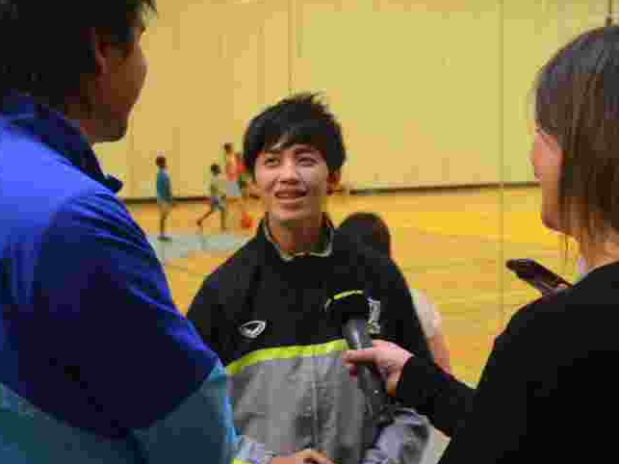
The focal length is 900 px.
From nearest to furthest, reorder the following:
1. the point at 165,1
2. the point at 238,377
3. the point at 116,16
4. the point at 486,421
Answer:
the point at 486,421 → the point at 116,16 → the point at 238,377 → the point at 165,1

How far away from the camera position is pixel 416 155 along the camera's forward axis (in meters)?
6.88

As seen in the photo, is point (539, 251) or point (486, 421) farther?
point (539, 251)

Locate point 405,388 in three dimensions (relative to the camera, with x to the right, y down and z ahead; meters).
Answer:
(0.17, 0.28, 1.62)

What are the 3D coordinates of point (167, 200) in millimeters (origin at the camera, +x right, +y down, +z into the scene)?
(-947, -210, 6054)

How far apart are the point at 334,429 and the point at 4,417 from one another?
1096mm

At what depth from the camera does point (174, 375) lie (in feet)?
3.62

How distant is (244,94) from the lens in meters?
6.38

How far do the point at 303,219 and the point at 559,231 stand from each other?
1048mm

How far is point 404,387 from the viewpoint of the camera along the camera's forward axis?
1625 mm

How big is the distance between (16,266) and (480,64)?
6054mm

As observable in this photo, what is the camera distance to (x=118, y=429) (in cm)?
113

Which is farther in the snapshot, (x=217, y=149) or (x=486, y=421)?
(x=217, y=149)

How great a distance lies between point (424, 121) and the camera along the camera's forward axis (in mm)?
6880

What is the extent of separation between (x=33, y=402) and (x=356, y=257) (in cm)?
123

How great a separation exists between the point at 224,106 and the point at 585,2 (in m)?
2.77

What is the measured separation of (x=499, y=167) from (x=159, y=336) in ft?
18.6

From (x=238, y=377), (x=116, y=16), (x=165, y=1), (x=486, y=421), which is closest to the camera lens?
(x=486, y=421)

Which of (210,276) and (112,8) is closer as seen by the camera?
(112,8)

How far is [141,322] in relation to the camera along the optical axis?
42.6 inches

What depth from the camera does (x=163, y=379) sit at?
110cm

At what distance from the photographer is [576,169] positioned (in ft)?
3.65

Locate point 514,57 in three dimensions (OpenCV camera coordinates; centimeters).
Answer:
(153, -130, 663)
